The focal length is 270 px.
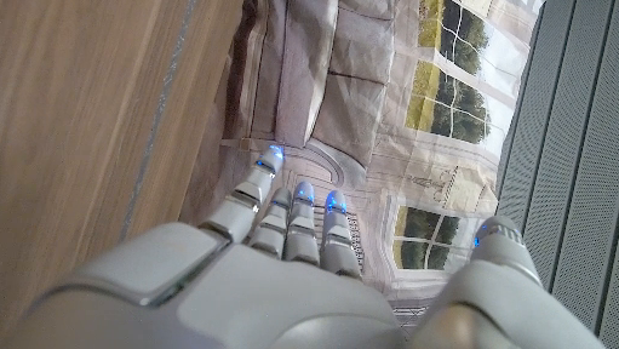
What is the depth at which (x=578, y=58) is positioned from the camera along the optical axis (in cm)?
137.7

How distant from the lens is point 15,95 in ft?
0.58

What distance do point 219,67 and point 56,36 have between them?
42.1cm

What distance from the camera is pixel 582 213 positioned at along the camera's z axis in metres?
1.11

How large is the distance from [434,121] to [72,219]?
67.4 centimetres

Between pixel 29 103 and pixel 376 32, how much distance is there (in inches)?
25.99

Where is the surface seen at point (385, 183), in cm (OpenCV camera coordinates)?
(20.2, 2.3, 69.3)

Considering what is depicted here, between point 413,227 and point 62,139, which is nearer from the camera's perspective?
point 62,139

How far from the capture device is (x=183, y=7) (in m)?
0.37

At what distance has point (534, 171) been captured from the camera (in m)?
1.39

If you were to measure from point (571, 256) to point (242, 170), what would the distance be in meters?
1.45

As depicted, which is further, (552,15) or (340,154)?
(552,15)

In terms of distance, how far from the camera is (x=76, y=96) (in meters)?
0.23

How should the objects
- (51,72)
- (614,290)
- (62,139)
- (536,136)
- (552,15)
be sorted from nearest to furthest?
(51,72) → (62,139) → (614,290) → (536,136) → (552,15)

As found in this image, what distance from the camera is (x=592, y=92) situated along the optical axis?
1.25 m

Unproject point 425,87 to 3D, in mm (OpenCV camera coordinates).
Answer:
(284, -192, 651)

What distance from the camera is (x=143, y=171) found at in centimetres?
37.5

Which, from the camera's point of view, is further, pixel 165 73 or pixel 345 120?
pixel 345 120

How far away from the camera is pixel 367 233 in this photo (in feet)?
2.23

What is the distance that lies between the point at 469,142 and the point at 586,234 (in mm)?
947

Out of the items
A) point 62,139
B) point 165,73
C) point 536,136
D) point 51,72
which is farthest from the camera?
point 536,136

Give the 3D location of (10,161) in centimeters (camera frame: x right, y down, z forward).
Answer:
(-18.3, -0.6, 18.6)

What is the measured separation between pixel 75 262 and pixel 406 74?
0.66 meters
